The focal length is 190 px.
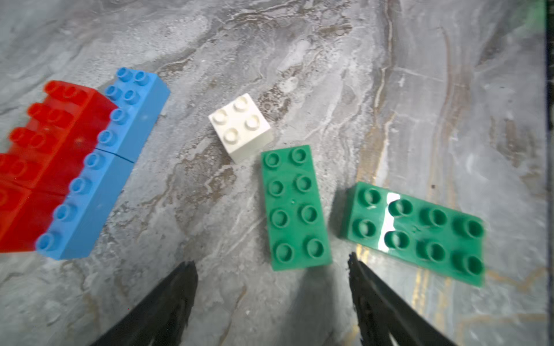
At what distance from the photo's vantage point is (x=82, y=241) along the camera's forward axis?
121 millimetres

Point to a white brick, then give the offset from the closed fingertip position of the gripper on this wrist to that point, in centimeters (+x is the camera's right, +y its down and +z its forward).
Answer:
(240, 127), offset (-2.1, -7.2, 3.0)

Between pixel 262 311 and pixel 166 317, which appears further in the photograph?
pixel 262 311

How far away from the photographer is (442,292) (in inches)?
4.21

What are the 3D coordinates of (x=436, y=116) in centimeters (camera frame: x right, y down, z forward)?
(11.6, -3.1, 13.7)

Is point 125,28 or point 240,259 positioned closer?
point 240,259

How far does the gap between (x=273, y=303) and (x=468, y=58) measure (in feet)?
0.709

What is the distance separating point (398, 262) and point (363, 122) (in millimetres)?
86

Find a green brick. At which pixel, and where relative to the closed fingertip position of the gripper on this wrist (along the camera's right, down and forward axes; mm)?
[295,206], offset (12, -28, 11)

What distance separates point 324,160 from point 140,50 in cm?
19.2

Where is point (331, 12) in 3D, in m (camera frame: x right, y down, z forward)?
(0.053, -0.129, 0.175)

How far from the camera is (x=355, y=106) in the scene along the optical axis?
5.67 inches

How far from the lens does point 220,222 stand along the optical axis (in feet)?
0.414

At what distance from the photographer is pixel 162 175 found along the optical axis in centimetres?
14.0

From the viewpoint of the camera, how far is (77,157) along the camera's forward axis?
0.122 metres

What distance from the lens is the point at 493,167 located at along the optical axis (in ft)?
0.405

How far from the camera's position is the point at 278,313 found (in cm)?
10.9

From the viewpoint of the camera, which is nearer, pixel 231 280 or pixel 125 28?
pixel 231 280

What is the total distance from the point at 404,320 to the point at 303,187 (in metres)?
0.064
